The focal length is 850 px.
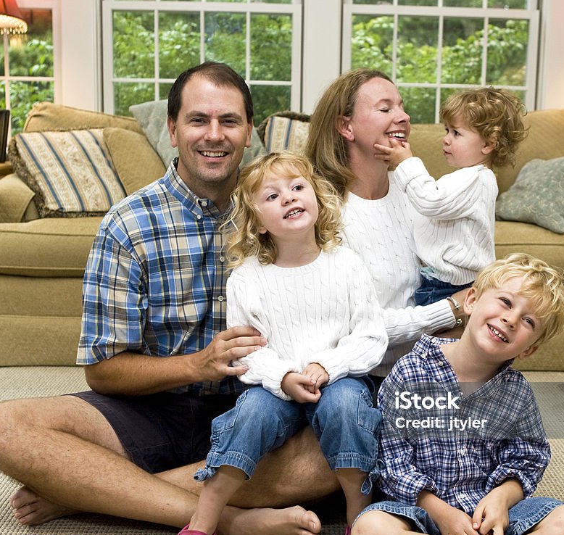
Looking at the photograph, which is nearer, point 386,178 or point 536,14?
point 386,178

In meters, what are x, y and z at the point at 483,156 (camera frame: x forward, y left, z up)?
(2.23, -0.53, 0.29)

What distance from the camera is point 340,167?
6.90 ft

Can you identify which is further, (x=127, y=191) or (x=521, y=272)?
(x=127, y=191)

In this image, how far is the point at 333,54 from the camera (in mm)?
4557

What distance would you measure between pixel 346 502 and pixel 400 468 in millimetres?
255

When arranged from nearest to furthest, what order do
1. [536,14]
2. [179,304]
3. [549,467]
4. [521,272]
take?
[521,272] → [179,304] → [549,467] → [536,14]

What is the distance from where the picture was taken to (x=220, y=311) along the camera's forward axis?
6.69 ft

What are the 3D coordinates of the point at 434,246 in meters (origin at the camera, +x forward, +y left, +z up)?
(2.10, -0.38, 0.05)

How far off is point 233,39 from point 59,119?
3.74ft

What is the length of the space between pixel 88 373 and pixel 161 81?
9.77ft

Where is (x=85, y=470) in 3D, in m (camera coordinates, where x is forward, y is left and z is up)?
(1.84, 0.43, -0.44)

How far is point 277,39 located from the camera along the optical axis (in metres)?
4.65

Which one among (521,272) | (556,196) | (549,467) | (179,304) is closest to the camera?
(521,272)

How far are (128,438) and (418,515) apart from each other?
71 cm

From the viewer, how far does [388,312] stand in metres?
2.01

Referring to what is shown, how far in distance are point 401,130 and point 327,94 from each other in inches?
8.4

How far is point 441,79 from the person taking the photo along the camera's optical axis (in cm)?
470

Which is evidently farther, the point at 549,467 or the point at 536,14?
the point at 536,14

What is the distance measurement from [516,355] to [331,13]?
127 inches

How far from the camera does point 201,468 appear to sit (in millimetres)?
1812

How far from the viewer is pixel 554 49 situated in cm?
456

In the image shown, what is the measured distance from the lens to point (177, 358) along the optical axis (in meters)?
1.94
